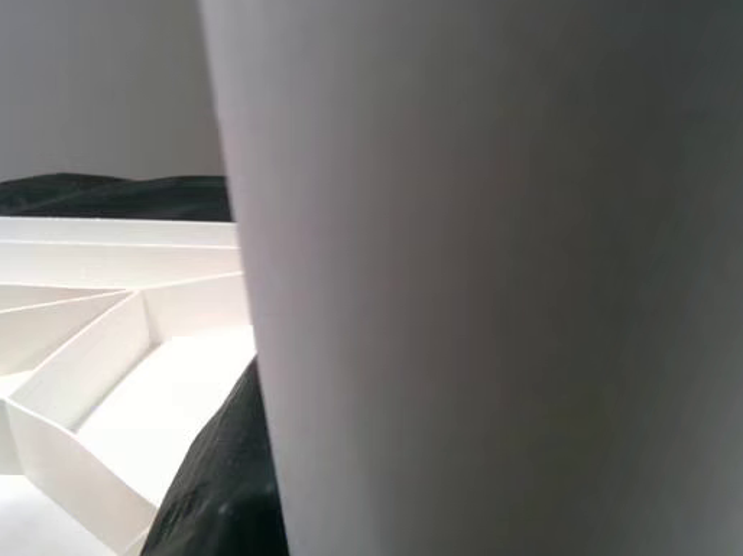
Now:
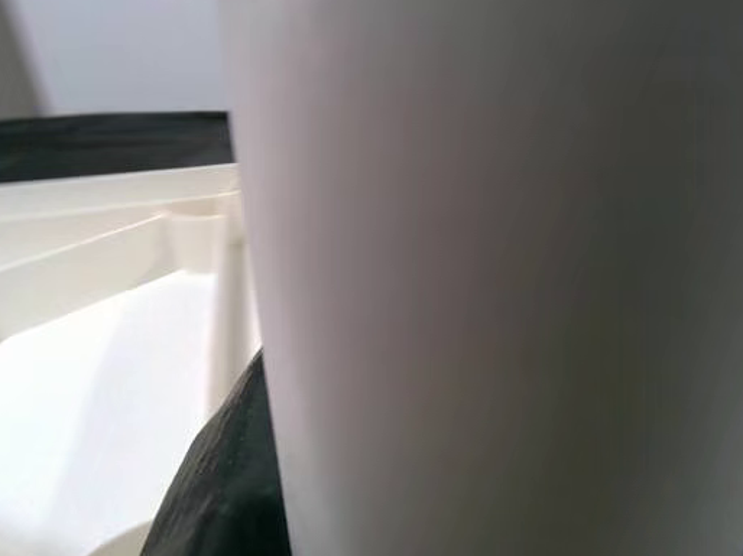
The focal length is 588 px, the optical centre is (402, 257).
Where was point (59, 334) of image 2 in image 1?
[219, 344]
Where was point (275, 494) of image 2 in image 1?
on the gripper
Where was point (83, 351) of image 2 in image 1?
[234, 360]
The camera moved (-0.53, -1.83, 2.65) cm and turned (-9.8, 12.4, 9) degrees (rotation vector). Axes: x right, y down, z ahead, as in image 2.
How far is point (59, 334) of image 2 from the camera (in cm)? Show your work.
In image 1: (219, 344)
Lens distortion: small
Without the rotation = (219, 344) rotated by (9.8, -12.4, -9) degrees = (81, 286)
Disparity in y = 286 - 334 = -48 px
Pixels from centre = 286 - 257 = 29 px
Depth = (focal length · move down - pixels from centre · move ahead) / disparity = (588 · (-1.83) - 29 · 2.65) / (-48) = (-1076.04 - 76.85) / (-48) = -1152.89 / (-48) = 24.0 cm
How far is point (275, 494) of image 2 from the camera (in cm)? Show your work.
In image 1: it moves with the camera, so can't triangulate
Estimated depth ≈ 5.9 cm
